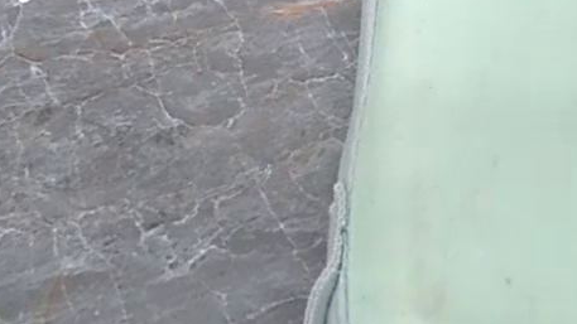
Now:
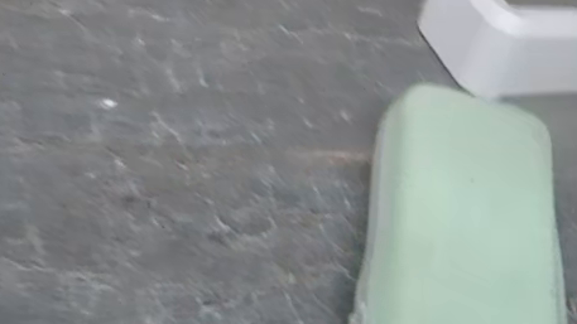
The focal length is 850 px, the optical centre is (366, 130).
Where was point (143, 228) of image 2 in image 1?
[61, 144]
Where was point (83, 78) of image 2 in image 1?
out of view
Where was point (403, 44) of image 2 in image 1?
out of view
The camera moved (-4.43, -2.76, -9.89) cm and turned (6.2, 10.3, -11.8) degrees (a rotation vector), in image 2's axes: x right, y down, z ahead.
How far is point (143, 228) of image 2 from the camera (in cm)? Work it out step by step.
In image 1: (61, 144)
Lens distortion: small, but non-square pixels can throw off triangulation
Depth: about 31.6 cm
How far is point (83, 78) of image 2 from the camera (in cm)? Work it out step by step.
In image 1: out of view, so can't triangulate
Depth: about 35.9 cm
